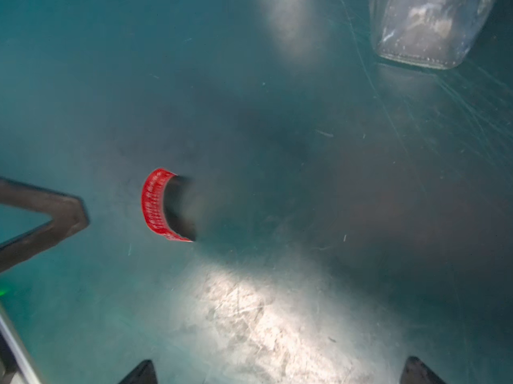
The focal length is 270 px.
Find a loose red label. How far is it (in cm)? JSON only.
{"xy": [160, 205], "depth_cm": 21.5}
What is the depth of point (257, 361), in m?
0.184
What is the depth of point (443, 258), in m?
0.149
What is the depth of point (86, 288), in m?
0.249
